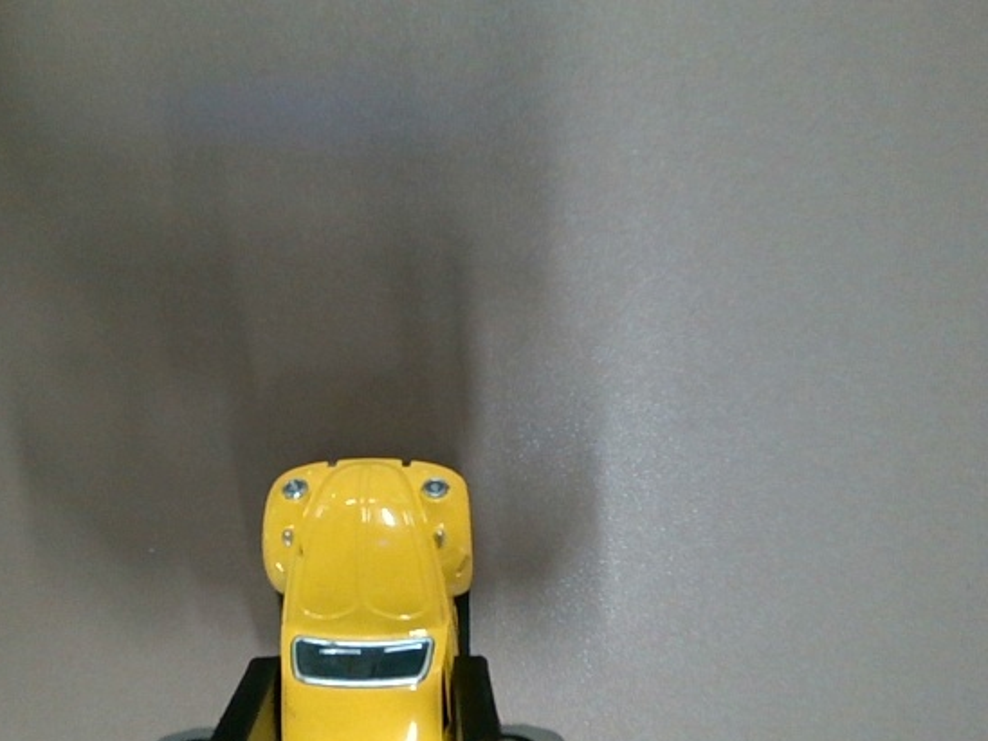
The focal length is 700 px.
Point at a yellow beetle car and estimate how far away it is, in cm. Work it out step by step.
Position in the image: (365, 536)
Edges: (283, 661), (451, 661)
Apparent size = 451 − 283 = 168 px
Real size ≈ 3.2 cm
Depth = focal length × real size / apparent size = 700 × 3.2 / 168 = 13.3 cm
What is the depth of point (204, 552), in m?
0.175
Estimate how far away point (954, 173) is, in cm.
15.2
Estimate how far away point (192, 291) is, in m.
0.164
